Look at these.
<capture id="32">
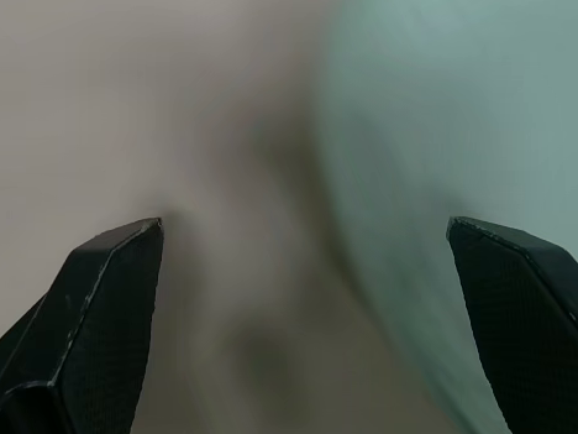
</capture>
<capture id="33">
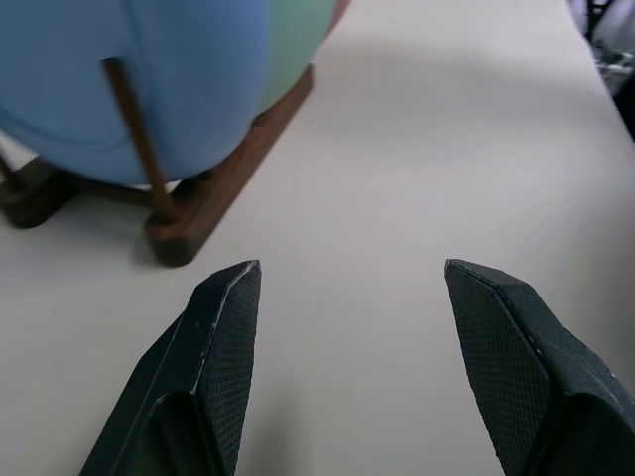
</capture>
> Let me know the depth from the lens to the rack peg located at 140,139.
15.5 cm
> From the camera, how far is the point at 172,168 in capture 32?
11.7 cm
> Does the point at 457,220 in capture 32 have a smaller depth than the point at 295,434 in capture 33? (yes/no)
yes
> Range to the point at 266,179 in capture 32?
11.9 cm
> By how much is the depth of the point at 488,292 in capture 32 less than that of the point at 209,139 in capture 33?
7.6 cm
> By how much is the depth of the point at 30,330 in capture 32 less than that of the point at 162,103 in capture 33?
7.9 cm
